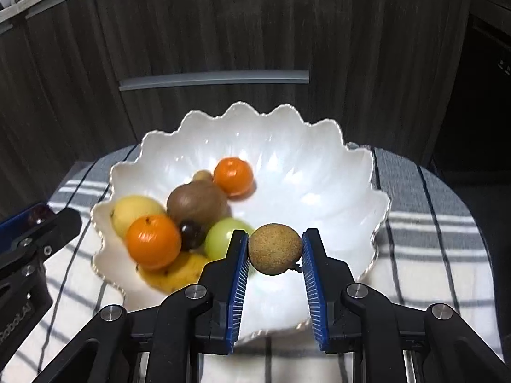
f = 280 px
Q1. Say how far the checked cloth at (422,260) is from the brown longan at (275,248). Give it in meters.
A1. about 0.224 meters

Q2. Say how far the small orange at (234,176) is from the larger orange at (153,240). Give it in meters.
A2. about 0.129 meters

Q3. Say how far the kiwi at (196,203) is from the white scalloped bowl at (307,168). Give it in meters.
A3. about 0.137 meters

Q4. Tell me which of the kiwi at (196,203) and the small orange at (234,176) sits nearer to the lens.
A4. the kiwi

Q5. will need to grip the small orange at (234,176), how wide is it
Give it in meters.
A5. about 0.046 meters

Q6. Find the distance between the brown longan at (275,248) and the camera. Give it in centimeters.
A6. about 11.0 centimeters

